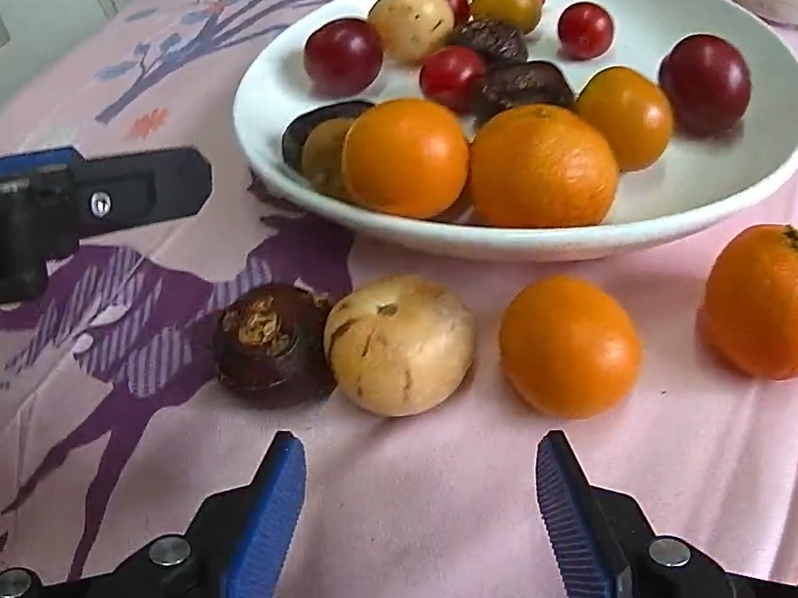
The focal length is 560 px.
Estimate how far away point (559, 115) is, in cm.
15.7
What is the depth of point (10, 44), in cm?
95.9
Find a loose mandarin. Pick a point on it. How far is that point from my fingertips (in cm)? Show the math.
Where the fingertips would meet: pixel (427, 458), depth ≈ 12.9 cm
Loose mandarin: pixel (570, 345), depth ≈ 13.5 cm
Ahead = object depth − fingertip depth = 13.5 − 12.9 = 0.6 cm
Right of the fingertips ≈ 3.5 cm
Down from the fingertips ≈ -2.6 cm
Total distance = √(ahead² + right² + down²) = √(0.6² + 3.5² + (-2.6)²) = 4.4 cm
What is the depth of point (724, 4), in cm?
23.4
